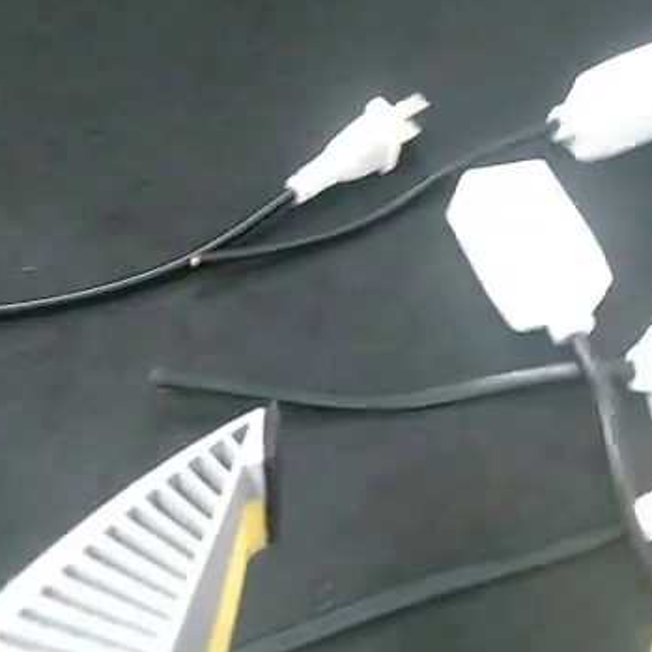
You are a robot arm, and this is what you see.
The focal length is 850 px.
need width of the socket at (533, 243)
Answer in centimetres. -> Somewhere near 3.3 cm.
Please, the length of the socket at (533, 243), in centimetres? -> It measures roughly 5.5 cm.
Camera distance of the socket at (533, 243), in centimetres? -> The camera is 23.3 cm from the socket at (533, 243).
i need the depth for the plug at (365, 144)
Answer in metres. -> I'd estimate 0.244 m.
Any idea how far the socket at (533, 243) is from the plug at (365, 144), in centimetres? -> roughly 5.5 cm
